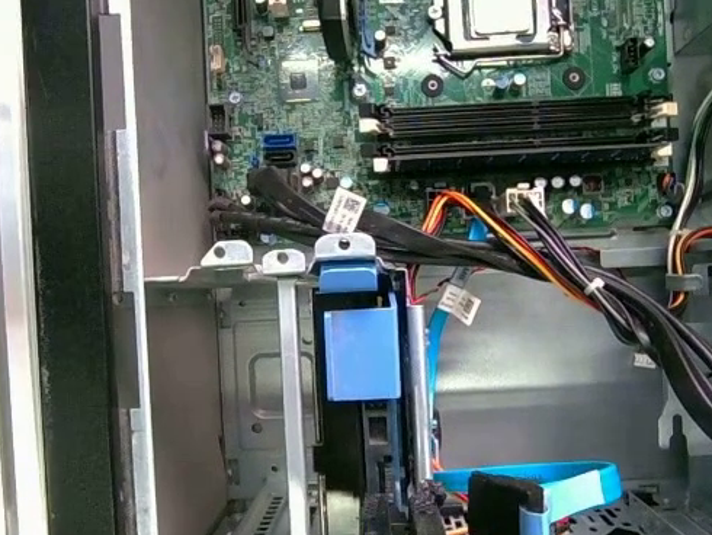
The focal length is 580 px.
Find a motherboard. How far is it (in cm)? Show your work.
Pixel: (391, 70)
Opposite edges: (208, 86), (669, 86)
Apparent span = 669 − 208 = 461 px
Real span ≈ 24.5 cm
Distance = focal length × real span / apparent span = 580 × 24.5 / 461 = 30.8 cm
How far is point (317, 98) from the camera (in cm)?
30.5
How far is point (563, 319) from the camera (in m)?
0.321
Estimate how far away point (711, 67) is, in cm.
30.9
